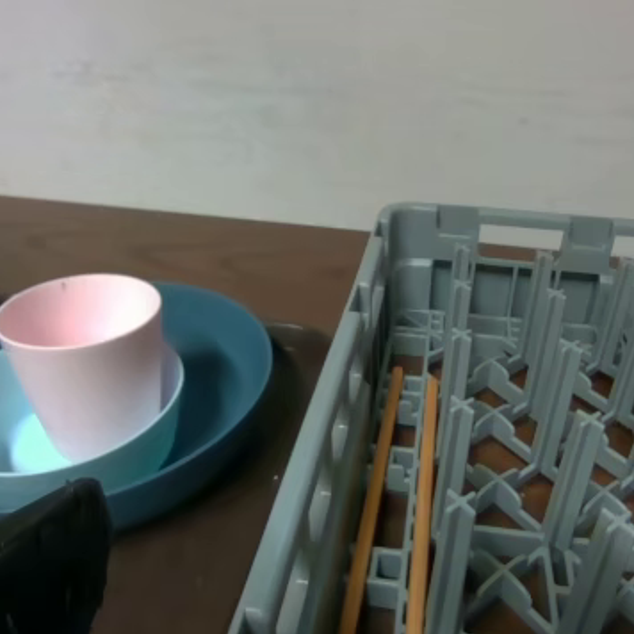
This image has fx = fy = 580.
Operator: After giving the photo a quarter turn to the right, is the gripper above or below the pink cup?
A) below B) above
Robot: A
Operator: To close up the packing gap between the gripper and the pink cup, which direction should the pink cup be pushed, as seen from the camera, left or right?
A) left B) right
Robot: B
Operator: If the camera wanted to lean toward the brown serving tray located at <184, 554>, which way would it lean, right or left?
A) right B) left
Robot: B
